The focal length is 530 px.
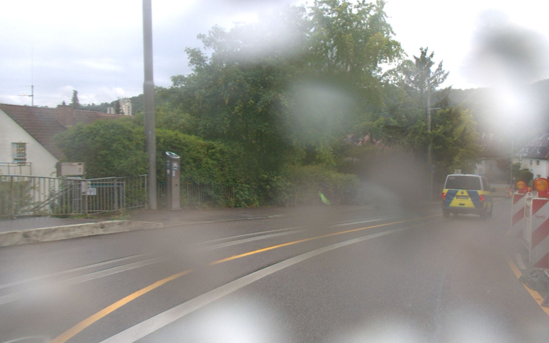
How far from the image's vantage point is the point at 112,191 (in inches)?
625

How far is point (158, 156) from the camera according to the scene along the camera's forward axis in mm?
17052

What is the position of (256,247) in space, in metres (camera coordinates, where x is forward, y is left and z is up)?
(10.46, 0.36, -1.44)

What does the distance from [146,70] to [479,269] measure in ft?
37.6

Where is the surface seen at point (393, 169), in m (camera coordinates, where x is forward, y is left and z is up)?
(40.24, -9.11, 0.11)

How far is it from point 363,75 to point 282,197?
14.1 meters

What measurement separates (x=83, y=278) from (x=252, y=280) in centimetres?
225

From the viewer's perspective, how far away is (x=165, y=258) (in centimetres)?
859

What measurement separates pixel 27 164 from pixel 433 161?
3453 cm

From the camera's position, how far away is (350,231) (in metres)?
14.1

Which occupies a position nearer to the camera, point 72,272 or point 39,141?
point 72,272

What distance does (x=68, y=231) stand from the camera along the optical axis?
34.2 ft

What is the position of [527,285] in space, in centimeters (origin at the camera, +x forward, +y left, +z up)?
(771, -372, -160)

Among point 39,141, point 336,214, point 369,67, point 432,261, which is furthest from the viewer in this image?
point 369,67

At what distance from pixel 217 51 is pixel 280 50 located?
2727 millimetres

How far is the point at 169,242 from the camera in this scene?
10.6m

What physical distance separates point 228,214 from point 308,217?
10.0 ft

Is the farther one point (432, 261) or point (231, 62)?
point (231, 62)

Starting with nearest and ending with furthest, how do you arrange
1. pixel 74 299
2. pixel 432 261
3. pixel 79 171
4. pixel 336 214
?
pixel 74 299
pixel 432 261
pixel 79 171
pixel 336 214

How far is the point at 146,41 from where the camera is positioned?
1629 cm

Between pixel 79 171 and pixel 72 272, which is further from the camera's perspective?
pixel 79 171

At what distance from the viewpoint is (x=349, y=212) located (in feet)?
76.1

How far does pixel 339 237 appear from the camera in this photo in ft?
42.4
